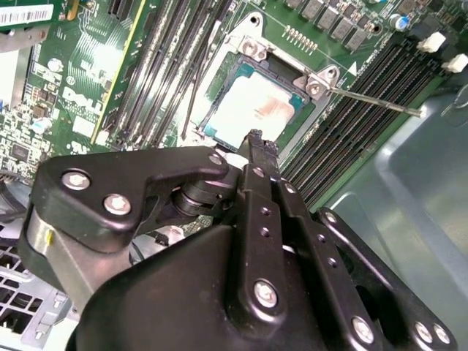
* **grip width for the cpu:** 1.7 inches.
* **farther object (the cpu | the thin locking lever):** The cpu.
